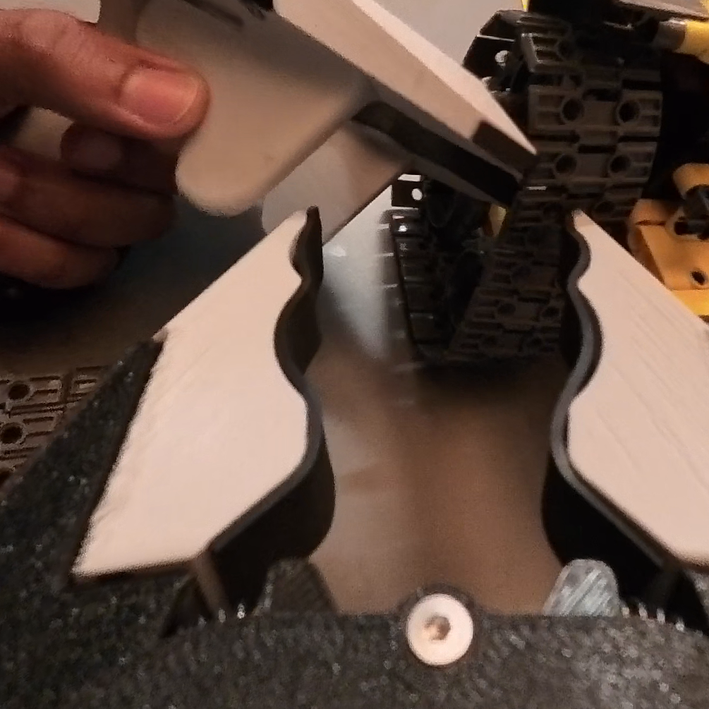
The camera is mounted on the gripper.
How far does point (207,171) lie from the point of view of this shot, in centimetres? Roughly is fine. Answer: 13 cm.
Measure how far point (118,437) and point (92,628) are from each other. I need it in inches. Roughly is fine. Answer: 1 in.
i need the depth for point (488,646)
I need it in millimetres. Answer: 54 mm.
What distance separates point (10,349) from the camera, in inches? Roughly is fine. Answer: 8 in.
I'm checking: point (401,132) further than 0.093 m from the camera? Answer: Yes.
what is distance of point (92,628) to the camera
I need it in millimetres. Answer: 66 mm.
